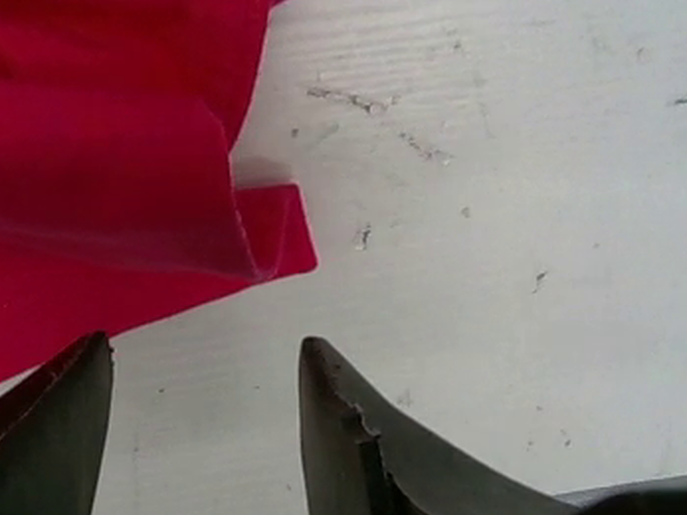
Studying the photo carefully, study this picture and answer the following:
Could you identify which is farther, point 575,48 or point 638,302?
point 638,302

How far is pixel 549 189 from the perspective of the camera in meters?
0.205

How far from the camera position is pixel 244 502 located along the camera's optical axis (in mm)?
238

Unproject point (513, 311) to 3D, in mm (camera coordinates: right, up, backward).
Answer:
(46, -15, -222)

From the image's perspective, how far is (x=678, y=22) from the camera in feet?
0.626

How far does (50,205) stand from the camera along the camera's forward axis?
0.394ft

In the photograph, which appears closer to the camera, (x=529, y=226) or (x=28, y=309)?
(x=28, y=309)

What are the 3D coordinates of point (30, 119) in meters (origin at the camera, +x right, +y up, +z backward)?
(-0.048, 0.021, -0.115)

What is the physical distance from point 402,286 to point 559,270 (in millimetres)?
43

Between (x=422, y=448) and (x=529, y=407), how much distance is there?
15.8 cm

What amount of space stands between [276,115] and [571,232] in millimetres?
86

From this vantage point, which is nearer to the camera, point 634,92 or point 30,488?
point 30,488

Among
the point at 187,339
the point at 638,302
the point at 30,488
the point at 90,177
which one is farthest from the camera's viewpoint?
the point at 638,302

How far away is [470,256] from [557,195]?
26mm

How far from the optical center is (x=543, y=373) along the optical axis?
9.27 inches

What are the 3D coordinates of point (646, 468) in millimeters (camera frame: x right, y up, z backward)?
(97, -68, -264)

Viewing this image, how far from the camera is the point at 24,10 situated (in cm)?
12.8

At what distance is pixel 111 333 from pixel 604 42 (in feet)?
0.456

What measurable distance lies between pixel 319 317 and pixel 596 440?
0.104 meters

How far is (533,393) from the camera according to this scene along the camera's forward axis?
239 millimetres

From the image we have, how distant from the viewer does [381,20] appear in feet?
0.576

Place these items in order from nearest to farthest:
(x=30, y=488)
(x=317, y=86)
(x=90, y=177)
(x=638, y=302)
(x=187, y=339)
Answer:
(x=30, y=488)
(x=90, y=177)
(x=317, y=86)
(x=187, y=339)
(x=638, y=302)

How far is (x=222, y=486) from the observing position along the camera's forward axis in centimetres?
23.3
